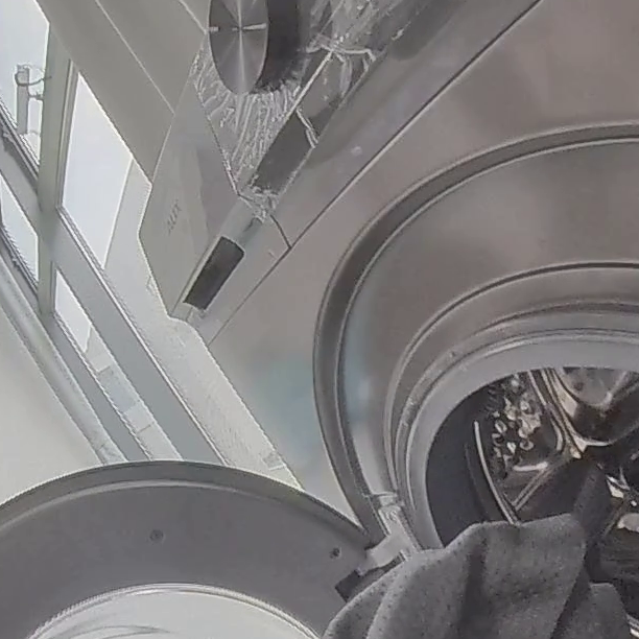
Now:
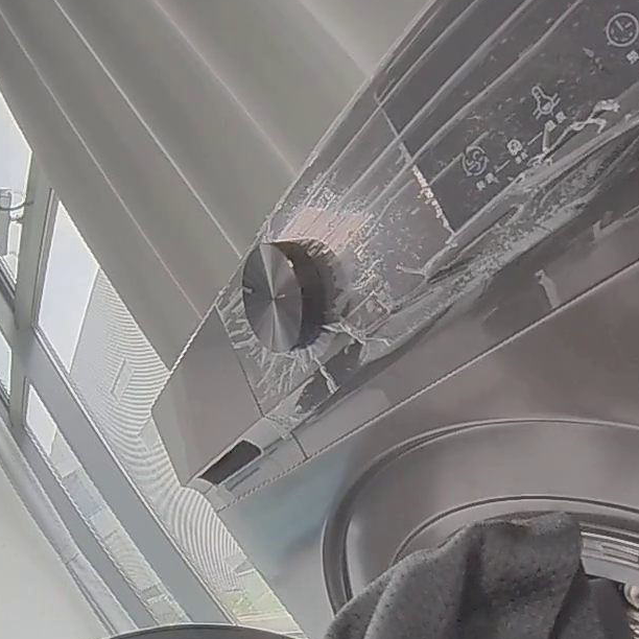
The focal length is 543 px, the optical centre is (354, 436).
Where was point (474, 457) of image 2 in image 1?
[485, 210]
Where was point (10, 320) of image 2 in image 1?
[35, 203]
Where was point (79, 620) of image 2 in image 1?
hidden
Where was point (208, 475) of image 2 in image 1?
[193, 297]
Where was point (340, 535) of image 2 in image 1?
[333, 344]
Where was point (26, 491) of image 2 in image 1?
[56, 378]
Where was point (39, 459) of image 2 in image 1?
[69, 349]
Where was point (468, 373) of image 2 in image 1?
[473, 79]
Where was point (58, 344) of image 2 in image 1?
[85, 227]
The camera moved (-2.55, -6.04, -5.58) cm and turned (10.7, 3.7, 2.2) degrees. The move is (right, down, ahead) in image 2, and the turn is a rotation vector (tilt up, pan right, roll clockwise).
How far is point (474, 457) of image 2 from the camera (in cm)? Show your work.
In image 1: (485, 210)
Lens distortion: too large to triangulate
Estimated depth ≈ 26.6 cm
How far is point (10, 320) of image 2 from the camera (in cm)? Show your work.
In image 1: (35, 203)
Lens distortion: too large to triangulate
Estimated depth ≈ 252.3 cm
